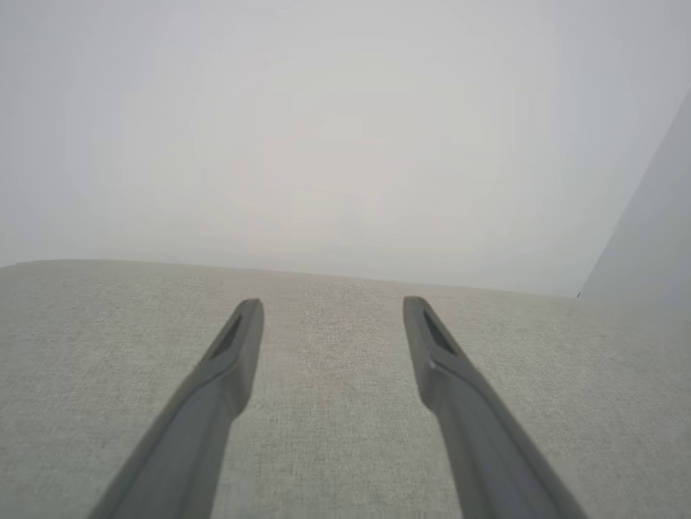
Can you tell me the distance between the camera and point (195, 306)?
1.015 feet

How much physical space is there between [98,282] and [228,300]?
13.5cm

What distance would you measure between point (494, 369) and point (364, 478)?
0.14 m

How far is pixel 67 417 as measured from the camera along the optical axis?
21.0 cm

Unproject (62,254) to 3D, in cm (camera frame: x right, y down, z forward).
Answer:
(-43.8, -0.8, 52.6)

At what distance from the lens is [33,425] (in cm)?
20.3

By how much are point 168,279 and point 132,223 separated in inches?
9.44

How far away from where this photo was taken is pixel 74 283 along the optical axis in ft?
1.08

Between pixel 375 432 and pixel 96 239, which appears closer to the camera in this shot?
pixel 375 432

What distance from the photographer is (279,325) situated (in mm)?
297

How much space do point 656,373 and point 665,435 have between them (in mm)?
68

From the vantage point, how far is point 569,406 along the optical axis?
0.26m

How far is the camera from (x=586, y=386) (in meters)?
0.27

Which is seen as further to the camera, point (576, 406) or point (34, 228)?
point (34, 228)

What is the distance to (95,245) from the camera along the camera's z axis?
1.734 feet

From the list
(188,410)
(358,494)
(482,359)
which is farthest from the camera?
(482,359)

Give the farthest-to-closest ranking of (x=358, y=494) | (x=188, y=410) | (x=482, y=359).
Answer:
(x=482, y=359), (x=358, y=494), (x=188, y=410)

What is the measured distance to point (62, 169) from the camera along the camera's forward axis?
0.47 meters

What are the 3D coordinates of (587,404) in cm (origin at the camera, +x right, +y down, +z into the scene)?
(17.7, 10.6, 25.9)

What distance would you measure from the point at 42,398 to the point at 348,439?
19.8 cm

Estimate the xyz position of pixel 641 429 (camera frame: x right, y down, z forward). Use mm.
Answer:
(208, 120, 245)

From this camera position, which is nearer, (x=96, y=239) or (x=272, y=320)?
(x=272, y=320)

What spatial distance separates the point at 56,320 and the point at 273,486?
9.12 inches
